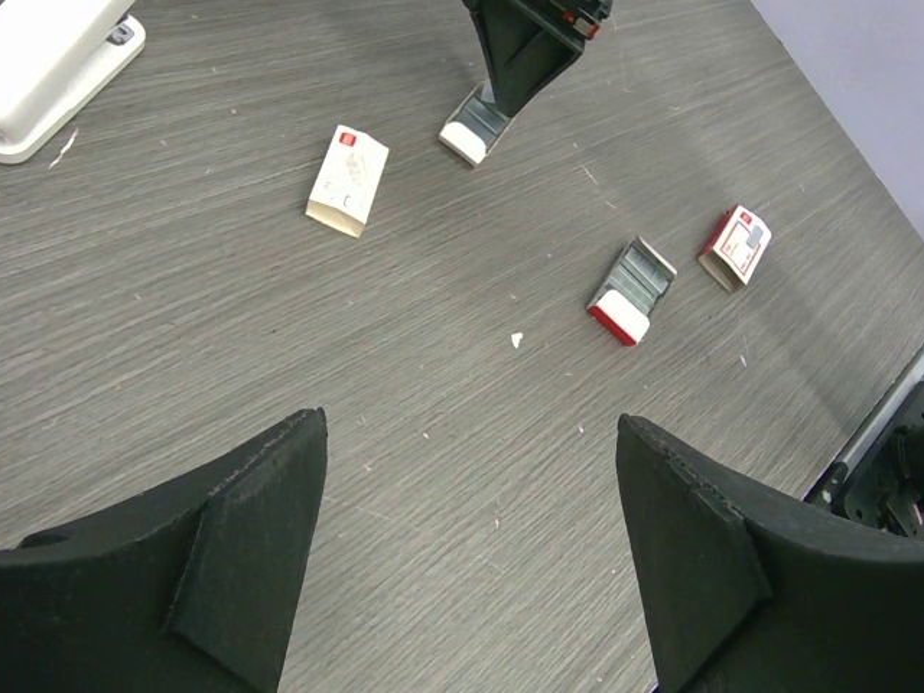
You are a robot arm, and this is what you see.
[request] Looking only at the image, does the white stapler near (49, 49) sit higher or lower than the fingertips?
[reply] Higher.
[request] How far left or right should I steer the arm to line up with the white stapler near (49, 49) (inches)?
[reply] Left: 7.0 inches.
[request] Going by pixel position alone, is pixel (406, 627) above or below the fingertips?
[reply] Below.
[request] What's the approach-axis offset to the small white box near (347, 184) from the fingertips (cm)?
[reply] 19.2 centimetres.
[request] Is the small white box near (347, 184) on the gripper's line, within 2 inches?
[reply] No.
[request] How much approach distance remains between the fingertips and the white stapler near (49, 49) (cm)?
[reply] 17.9 centimetres.
